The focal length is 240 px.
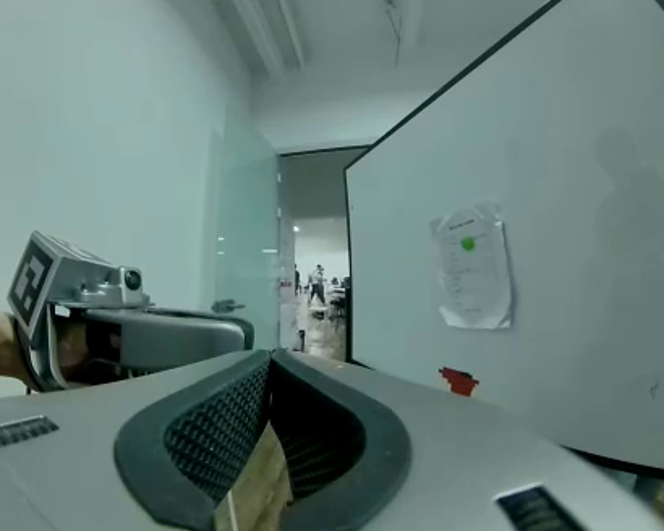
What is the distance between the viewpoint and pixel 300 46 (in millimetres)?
2028

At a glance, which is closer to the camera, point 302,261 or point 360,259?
point 360,259

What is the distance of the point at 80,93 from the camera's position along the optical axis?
0.50 m

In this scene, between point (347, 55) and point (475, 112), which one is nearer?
point (475, 112)

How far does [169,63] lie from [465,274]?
186.7cm

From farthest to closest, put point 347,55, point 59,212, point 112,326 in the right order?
1. point 347,55
2. point 59,212
3. point 112,326

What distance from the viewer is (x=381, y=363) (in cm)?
89.1

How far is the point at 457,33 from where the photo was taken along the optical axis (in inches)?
80.03

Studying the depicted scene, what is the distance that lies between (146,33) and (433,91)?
2.62 meters

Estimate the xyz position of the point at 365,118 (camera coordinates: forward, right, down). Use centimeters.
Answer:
(218.5, 38.1, -142.4)

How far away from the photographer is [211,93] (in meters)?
1.47

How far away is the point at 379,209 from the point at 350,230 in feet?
0.71

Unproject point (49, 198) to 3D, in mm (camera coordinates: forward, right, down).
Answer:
(476, -966, -196)

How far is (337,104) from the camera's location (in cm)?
222.5

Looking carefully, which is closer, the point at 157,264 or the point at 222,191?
the point at 157,264

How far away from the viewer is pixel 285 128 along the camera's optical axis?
7.352 feet

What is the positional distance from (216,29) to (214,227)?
77.42 inches

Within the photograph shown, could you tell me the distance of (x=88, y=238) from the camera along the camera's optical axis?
655 mm

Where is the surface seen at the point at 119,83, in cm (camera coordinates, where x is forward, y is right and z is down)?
(67.1, -97.7, -84.9)

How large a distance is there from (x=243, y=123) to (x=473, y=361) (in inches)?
81.26

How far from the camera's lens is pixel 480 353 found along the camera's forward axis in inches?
21.93

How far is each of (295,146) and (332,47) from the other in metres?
1.44

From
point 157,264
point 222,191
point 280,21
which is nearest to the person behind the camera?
point 157,264
